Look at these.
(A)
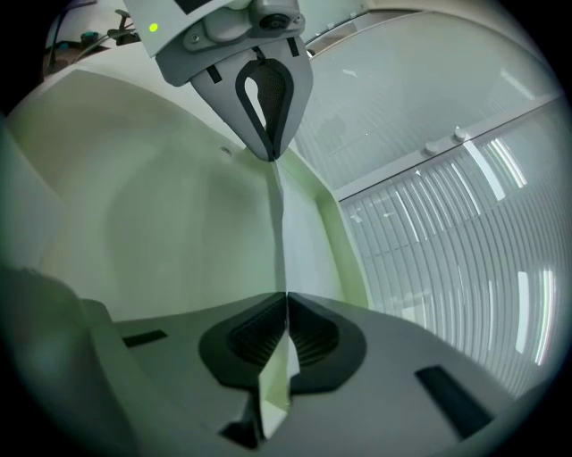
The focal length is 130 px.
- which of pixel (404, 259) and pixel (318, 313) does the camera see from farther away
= pixel (404, 259)
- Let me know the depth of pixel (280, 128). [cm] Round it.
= 11
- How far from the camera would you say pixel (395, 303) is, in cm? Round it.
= 22
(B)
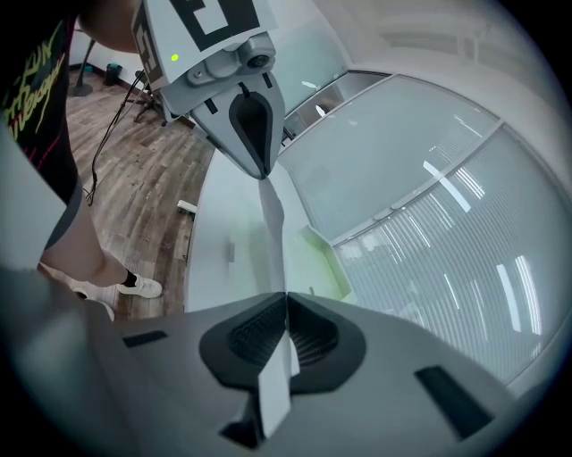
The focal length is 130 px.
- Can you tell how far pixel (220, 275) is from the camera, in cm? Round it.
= 19
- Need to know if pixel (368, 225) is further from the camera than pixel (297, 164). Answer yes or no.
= No.
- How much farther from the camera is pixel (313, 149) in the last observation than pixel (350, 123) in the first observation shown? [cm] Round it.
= 60
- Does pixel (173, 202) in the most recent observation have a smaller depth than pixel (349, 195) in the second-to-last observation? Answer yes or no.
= No.
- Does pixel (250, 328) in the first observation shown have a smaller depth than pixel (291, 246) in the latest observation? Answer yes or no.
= Yes.
